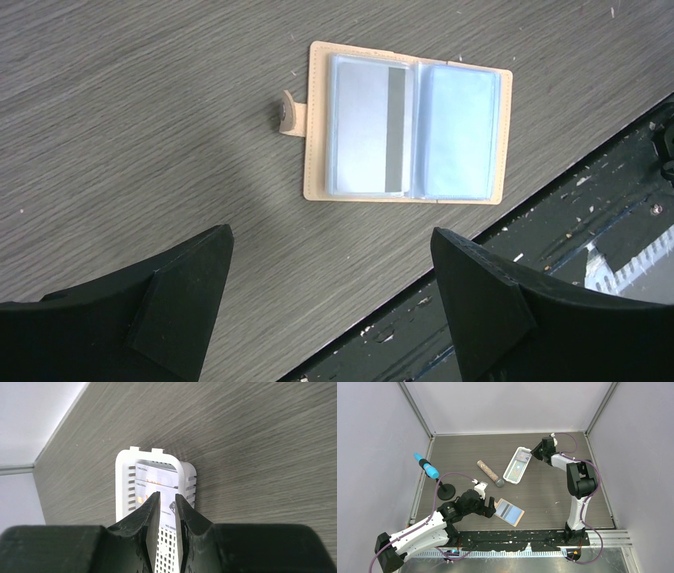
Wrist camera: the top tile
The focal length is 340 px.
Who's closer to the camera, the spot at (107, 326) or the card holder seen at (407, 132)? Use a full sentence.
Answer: Of the spot at (107, 326) and the card holder seen at (407, 132), the shallower in depth is the spot at (107, 326).
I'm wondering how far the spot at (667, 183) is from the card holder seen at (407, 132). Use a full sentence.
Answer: Going straight from the card holder seen at (407, 132) to the spot at (667, 183) covers 281mm.
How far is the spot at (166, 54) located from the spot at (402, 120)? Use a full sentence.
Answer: A straight line from the spot at (166, 54) to the spot at (402, 120) would be 155mm long.
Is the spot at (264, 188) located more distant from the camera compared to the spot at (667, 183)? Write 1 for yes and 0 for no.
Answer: 0
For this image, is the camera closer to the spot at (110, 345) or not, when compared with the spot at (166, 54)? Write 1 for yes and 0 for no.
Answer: 1
